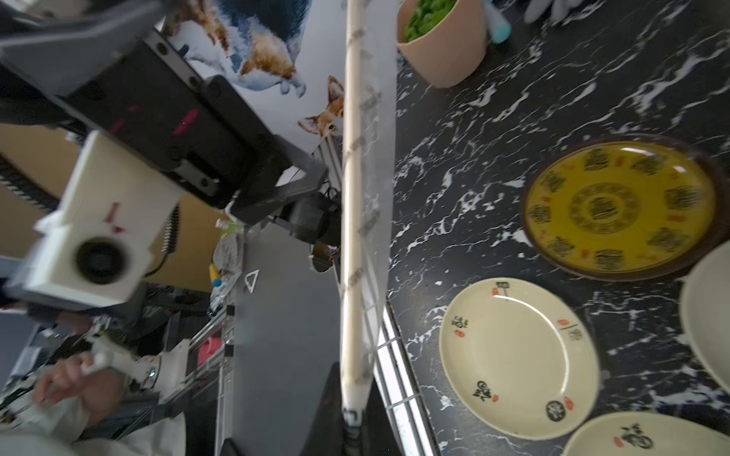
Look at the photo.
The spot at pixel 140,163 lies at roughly 13.8 cm from the camera.
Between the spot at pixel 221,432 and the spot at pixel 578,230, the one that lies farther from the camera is the spot at pixel 221,432.
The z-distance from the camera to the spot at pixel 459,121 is 44.2 cm.
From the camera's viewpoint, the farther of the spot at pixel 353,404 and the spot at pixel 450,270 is the spot at pixel 450,270.
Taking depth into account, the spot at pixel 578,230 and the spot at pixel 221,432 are 82.9 cm apart.
